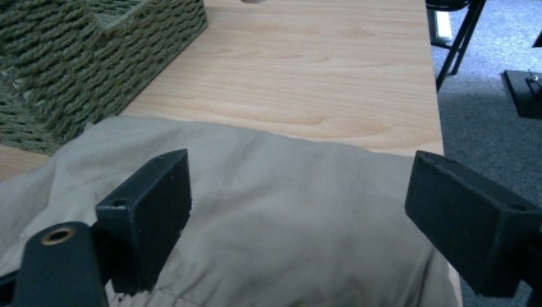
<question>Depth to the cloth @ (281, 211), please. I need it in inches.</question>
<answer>The camera is 6.5 in from the cloth @ (281, 211).</answer>
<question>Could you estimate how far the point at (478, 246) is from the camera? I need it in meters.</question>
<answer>About 0.066 m from the camera.</answer>
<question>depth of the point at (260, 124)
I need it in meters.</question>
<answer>It's about 0.246 m away.</answer>
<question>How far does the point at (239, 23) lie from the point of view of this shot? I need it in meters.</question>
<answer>The depth is 0.386 m.</answer>
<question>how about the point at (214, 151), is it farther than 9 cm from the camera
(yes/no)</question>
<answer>Yes</answer>
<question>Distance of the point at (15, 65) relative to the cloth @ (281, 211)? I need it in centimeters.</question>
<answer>20.3 cm or so.</answer>
